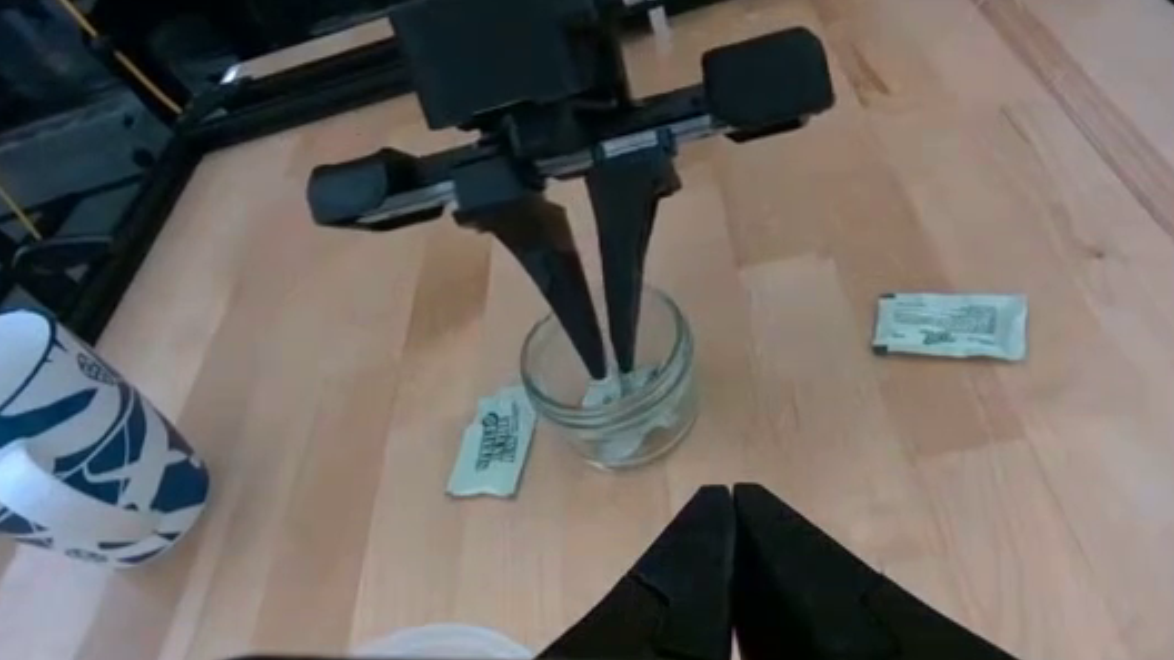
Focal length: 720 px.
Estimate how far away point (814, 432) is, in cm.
30.2
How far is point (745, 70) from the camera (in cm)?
23.1
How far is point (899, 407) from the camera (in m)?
0.298
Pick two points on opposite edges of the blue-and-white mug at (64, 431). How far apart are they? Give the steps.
Physical size ≈ 8.8 cm
Edges: (27, 543), (92, 350)
Apparent size = √((92 − 27)² + (543 − 350)²) = 204 px
